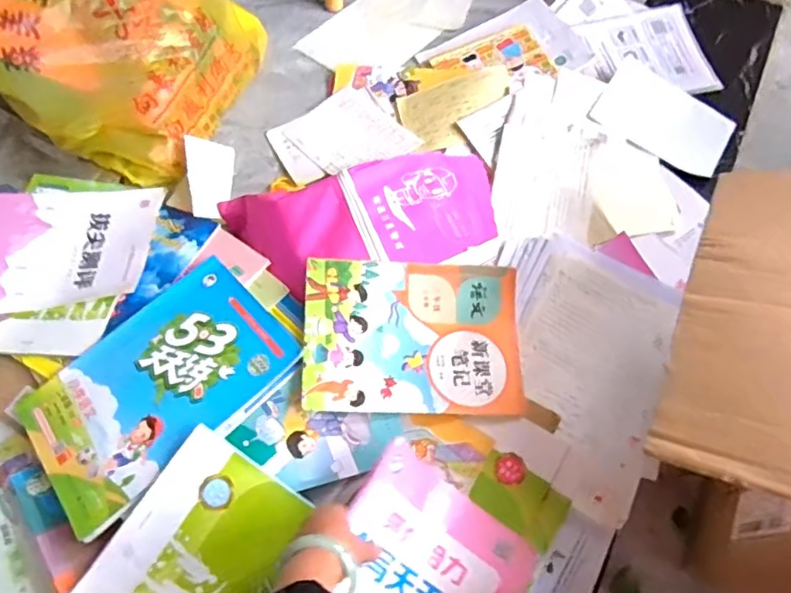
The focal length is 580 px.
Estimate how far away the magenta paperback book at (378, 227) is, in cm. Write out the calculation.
Endpoints: (235, 236), (487, 170)
Actual span: about 35.0 cm
Span in the image = sqrt((487 - 235)^2 + (236 - 170)^2) = 260 px
Distance = focal length * actual span / span in the image = 580 * 35.0 / 260 = 78.1 cm
